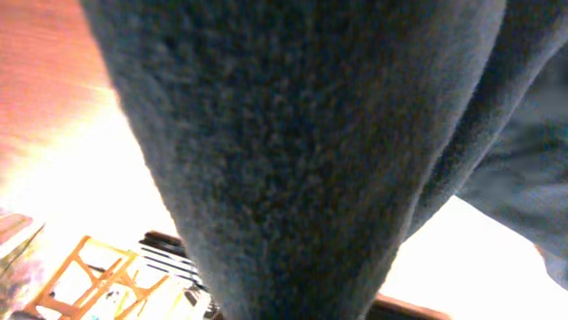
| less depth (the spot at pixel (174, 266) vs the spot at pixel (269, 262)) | The spot at pixel (269, 262) |
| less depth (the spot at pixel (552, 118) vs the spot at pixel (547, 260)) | The spot at pixel (552, 118) |
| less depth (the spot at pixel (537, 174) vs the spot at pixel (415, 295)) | The spot at pixel (537, 174) |
